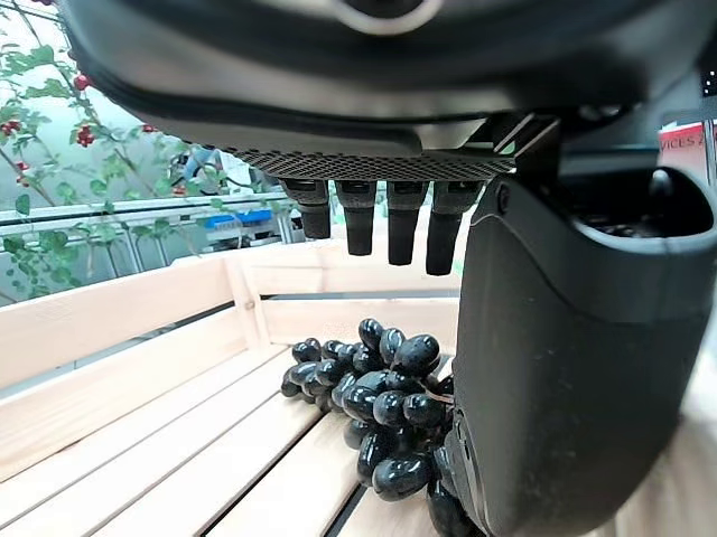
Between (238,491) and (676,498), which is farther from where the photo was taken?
(238,491)

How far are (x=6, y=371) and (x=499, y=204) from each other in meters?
0.39

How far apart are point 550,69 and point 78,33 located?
64mm

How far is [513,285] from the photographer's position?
0.06 meters

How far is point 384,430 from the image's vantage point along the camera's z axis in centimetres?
20.8

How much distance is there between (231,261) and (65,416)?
0.23m

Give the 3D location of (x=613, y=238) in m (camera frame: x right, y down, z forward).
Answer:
(0.034, -0.006, 0.049)

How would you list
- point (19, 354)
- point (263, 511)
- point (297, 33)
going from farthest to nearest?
point (19, 354) → point (263, 511) → point (297, 33)

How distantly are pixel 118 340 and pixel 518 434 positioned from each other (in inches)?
15.41

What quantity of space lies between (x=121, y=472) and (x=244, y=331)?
209 millimetres

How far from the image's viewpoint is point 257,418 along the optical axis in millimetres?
289

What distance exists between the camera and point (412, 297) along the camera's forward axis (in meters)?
0.36

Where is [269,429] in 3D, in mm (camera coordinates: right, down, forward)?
(-85, 119, 273)

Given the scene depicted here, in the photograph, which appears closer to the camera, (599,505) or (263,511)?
(599,505)

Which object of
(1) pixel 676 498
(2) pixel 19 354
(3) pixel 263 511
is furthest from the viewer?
(2) pixel 19 354

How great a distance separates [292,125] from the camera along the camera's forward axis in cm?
5.6

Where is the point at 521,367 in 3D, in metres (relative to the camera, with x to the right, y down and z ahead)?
(0.027, 0.016, 0.064)

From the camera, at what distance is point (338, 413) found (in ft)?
0.91

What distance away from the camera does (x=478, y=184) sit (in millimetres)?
118

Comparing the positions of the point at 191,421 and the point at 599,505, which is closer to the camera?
the point at 599,505

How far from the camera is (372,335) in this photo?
27.4 centimetres

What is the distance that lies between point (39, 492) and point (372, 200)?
1.028ft

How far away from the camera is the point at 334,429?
0.26 m
